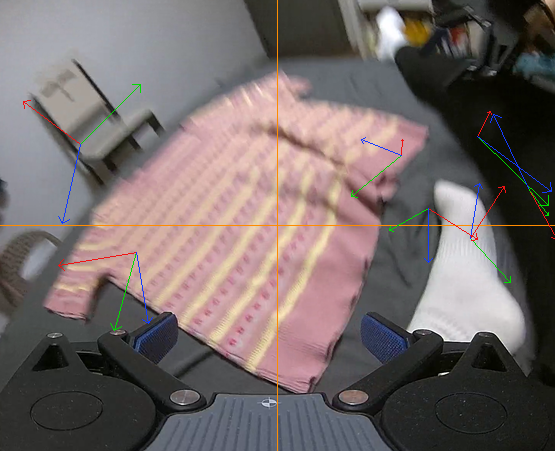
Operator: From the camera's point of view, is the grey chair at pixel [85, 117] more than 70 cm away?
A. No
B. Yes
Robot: B
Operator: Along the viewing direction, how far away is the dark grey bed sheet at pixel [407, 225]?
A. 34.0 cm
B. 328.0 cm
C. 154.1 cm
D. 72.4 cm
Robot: A
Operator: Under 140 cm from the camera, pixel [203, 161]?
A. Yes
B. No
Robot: A
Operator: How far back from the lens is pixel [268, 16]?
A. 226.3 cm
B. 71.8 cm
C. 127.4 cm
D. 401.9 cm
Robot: A
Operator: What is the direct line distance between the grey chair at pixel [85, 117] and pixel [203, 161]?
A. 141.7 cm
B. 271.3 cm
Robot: A
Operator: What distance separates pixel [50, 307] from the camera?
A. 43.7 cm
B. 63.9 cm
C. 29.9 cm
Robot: A
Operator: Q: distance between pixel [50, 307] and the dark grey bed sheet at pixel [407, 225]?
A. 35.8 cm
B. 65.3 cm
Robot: B
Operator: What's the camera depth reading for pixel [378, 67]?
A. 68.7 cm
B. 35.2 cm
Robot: A
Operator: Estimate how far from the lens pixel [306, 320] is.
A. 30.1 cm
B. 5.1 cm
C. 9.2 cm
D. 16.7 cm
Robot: A
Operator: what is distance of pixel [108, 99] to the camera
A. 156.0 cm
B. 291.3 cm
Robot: A
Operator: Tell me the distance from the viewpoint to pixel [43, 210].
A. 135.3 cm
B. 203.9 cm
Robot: A
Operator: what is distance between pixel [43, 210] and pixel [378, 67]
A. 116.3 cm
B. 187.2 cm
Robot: B
